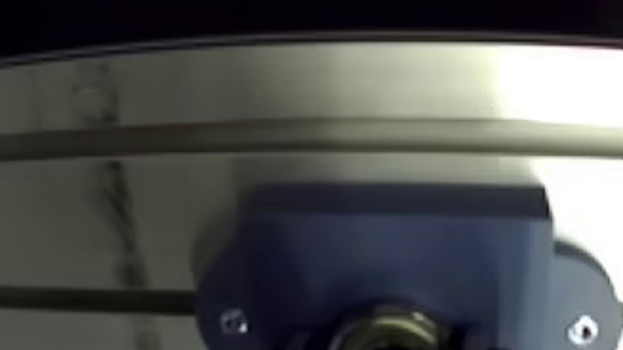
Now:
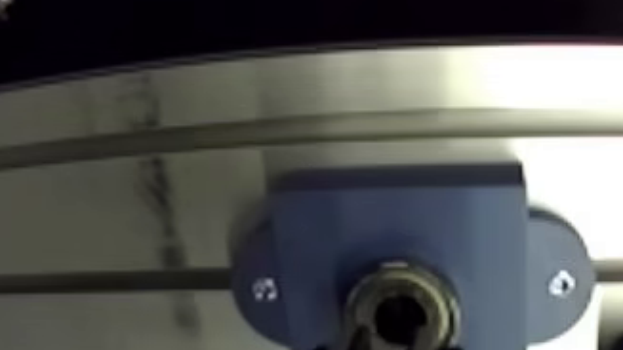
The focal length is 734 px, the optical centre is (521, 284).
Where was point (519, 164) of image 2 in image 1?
[542, 189]
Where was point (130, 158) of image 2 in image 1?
[88, 159]
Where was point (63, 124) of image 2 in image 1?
[10, 117]
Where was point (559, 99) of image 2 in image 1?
[593, 114]
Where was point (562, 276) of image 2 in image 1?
[585, 322]
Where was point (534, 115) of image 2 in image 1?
[563, 130]
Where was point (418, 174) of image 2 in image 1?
[421, 196]
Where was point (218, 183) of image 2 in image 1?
[183, 194]
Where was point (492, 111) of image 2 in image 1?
[513, 123]
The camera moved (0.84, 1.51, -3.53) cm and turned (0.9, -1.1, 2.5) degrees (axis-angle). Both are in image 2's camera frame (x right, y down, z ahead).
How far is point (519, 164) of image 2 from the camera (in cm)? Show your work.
Match in image 1: (542, 189)
Lens distortion: small
Corrected for the turn = (542, 189) rotated by (-0.9, 1.1, -2.5) degrees = (552, 200)
Shift in y = 200 - 164 = 36 px
Pixels from centre = 200 - 284 = -84 px
Depth = (focal length · move down - pixels from centre · move ahead) / shift = (734 · 1.51 - (-84) · (-3.53)) / 36 = (1108.34 - 296.52) / 36 = 811.82 / 36 = 22.6 cm
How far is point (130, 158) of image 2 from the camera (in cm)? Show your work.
Match in image 1: (88, 159)
Lens distortion: too large to triangulate
Depth ≈ 21.7 cm
